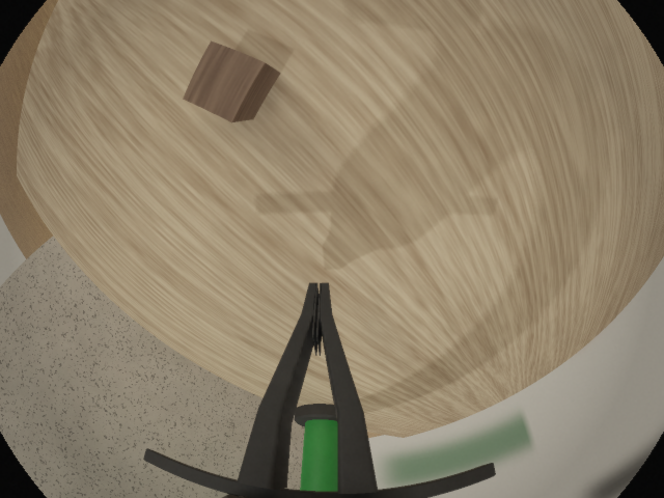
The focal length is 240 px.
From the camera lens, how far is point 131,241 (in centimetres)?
14.1

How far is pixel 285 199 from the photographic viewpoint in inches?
4.92

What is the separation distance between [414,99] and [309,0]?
0.073 meters

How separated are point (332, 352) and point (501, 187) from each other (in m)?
0.133

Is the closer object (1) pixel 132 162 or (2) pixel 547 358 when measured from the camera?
(1) pixel 132 162

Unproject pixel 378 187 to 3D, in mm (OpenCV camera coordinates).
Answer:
(24, -33, 120)

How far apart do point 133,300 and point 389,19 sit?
0.306m

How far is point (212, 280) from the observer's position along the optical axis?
0.521 feet

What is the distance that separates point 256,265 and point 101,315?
457mm

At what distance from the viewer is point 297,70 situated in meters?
0.088

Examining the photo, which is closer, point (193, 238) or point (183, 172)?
point (183, 172)

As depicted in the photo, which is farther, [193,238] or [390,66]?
[193,238]

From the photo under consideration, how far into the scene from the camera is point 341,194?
0.123 meters

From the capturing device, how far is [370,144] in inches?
4.25

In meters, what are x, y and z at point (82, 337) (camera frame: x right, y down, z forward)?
(-0.469, 0.167, 0.239)

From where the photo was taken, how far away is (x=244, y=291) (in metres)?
0.163

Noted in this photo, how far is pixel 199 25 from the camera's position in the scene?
2.69 inches
